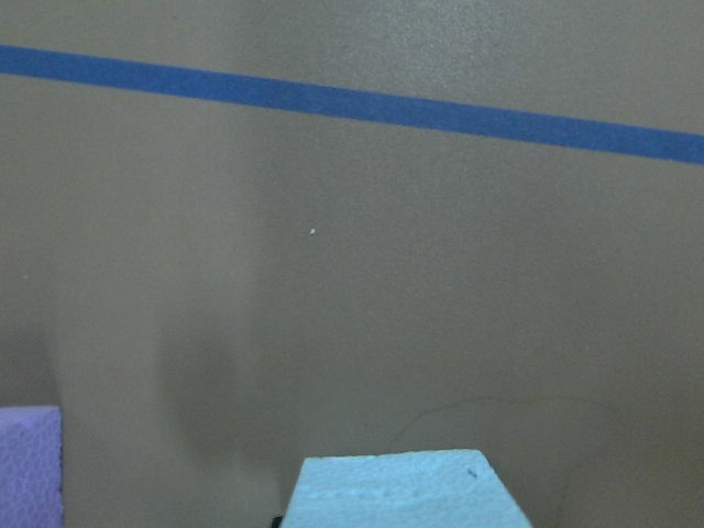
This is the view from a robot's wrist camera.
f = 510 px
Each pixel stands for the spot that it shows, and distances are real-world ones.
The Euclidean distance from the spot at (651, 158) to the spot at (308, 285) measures 12.5 cm.
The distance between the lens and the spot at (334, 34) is 17.7 cm.
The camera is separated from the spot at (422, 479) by 14.7 cm.
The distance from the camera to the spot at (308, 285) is 17.4 cm.
